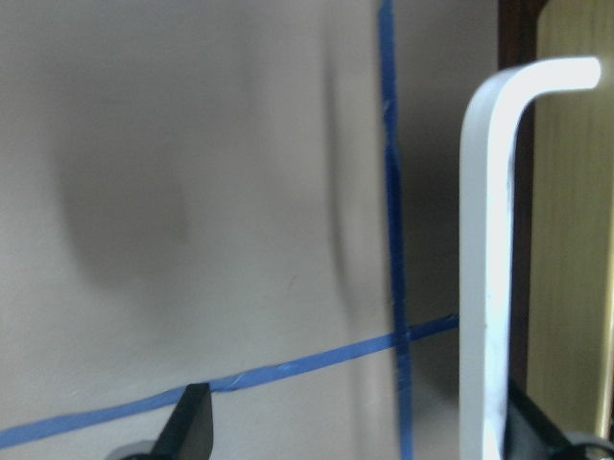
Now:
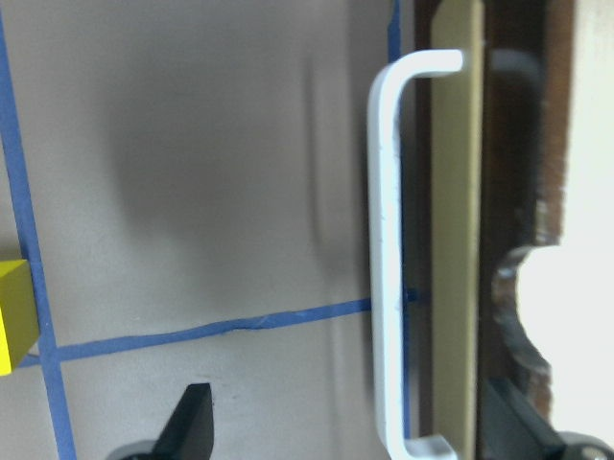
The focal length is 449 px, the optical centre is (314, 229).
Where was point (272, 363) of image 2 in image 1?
[251, 428]
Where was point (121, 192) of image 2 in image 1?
[41, 235]
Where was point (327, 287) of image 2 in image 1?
[315, 333]
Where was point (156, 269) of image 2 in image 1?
[96, 330]
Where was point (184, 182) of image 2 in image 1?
[127, 218]
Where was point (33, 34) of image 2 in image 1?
out of view
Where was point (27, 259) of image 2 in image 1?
out of view
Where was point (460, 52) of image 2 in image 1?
moved
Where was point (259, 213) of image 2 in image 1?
[227, 250]
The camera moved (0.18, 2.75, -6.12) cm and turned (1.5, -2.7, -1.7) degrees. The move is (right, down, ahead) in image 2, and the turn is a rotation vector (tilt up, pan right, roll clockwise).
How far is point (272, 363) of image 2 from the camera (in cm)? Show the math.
Same point in image 1: (251, 428)
Lens distortion: small
Corrected for the turn = (251, 428) rotated by (-1.5, 2.7, 1.7) degrees = (266, 439)
Disparity in y = 439 − 363 = 76 px
Pixels from centre = 439 − 229 = 210 px
Depth = (focal length × move down − pixels from centre × move ahead) / disparity = (449 × 2.75 − 210 × (-6.12)) / 76 = (1234.75 − (-1285.2)) / 76 = 2519.95 / 76 = 33.2 cm
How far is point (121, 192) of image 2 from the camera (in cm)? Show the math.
Same point in image 1: (41, 235)
Lens distortion: small
Corrected for the turn = (41, 235) rotated by (-1.5, 2.7, 1.7) degrees = (69, 239)
Disparity in x = 69 − 121 = -52 px
Pixels from centre = 69 − 314 = -245 px
Depth = (focal length × move right − pixels from centre × move ahead) / disparity = (449 × 0.18 − (-245) × (-6.12)) / (-52) = (80.82 − 1499.4) / (-52) = -1418.58 / (-52) = 27.3 cm
